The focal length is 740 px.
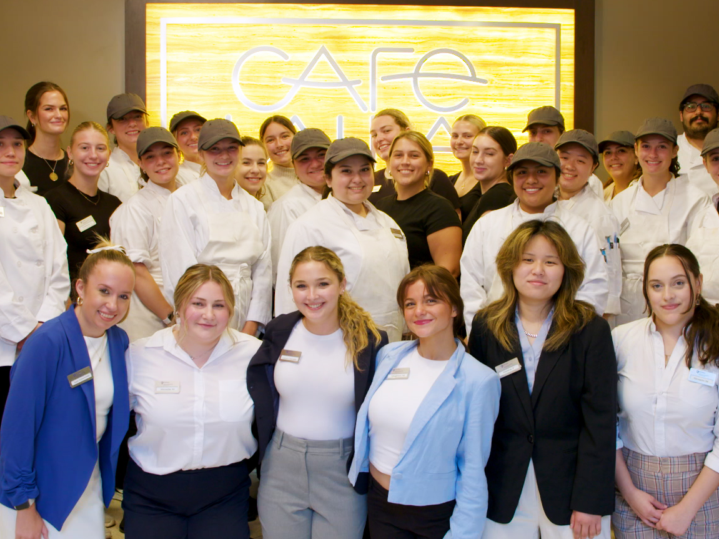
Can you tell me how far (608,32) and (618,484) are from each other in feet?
9.20

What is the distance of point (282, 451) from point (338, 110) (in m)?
2.28

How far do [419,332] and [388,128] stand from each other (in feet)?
5.55

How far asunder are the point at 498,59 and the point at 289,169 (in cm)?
136

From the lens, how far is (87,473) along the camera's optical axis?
235 centimetres

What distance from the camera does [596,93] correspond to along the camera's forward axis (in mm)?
4225

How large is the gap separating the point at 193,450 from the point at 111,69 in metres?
2.53

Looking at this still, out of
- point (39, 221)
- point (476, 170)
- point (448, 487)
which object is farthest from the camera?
point (476, 170)

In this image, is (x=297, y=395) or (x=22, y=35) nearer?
(x=297, y=395)

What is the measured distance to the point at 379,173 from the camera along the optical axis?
13.1 feet

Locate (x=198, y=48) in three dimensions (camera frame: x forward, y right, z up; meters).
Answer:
(4.12, -0.89, 1.22)

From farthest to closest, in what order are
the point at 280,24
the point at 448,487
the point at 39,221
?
the point at 280,24, the point at 39,221, the point at 448,487

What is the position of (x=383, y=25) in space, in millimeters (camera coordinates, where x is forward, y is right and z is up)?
(4163, 135, 1365)

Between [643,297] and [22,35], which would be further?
[22,35]

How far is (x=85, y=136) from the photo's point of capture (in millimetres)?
3278

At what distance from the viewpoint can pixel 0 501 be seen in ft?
7.60

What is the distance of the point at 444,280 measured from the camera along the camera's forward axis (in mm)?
2363

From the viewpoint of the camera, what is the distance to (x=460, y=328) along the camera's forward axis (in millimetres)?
2756

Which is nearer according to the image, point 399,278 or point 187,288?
point 187,288

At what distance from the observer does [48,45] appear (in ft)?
13.6

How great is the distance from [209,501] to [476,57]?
9.40 feet

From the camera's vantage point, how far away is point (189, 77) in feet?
13.6

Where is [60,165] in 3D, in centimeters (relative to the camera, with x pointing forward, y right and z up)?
(366, -146, 50)
